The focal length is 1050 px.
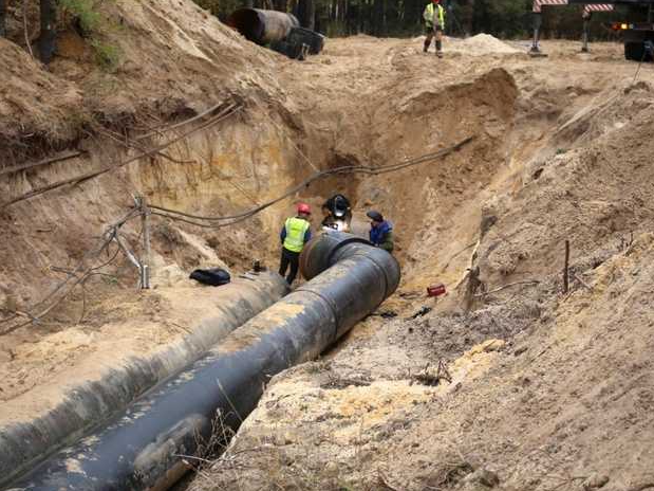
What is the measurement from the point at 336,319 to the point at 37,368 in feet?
12.7

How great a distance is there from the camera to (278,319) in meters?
11.8

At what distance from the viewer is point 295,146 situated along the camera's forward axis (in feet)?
63.6

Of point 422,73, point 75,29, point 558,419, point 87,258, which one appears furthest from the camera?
point 422,73

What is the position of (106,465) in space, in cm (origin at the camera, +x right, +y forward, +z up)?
(-183, 869, -182)

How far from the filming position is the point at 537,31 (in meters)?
22.5

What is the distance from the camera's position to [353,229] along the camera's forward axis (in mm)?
17976

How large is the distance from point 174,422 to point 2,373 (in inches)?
95.5

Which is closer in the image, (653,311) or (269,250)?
(653,311)

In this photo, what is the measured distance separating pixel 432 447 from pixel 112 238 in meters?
7.62

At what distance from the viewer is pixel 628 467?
527 centimetres

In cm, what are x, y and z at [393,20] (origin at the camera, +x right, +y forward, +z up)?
(250, 3947, 842)

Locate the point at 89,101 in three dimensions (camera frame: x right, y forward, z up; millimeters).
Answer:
(-3550, 15651, 2153)

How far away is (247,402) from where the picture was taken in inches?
413

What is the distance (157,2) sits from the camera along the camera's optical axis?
63.3 ft

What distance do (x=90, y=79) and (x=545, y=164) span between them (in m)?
7.12

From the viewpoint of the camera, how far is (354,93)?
67.5 feet

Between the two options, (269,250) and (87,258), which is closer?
(87,258)

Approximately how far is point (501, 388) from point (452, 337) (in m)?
2.78

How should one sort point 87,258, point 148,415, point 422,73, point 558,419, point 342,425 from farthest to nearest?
point 422,73
point 87,258
point 148,415
point 342,425
point 558,419

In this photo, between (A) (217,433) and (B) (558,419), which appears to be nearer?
(B) (558,419)

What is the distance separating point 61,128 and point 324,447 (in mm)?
8938

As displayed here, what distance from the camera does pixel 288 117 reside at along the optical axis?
764 inches
